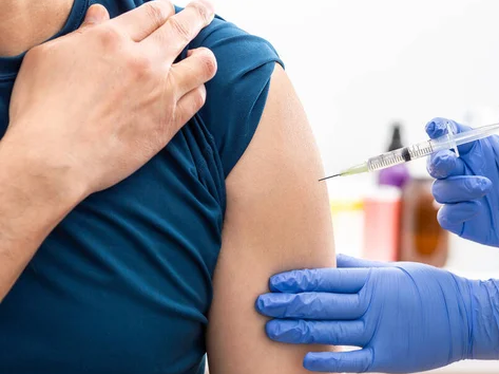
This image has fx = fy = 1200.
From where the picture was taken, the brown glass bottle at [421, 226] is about one hundred forty-six centimetres away.
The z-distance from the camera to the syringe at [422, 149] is one hundred two centimetres.
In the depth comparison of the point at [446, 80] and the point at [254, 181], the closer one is the point at [254, 181].
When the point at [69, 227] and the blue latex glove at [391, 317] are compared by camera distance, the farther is the blue latex glove at [391, 317].
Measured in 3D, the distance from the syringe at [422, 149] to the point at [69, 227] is thirty-two centimetres.
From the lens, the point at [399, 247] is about one hundred forty-seven centimetres away.
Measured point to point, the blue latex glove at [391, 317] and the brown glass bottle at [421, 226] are forty-seven centimetres apart.
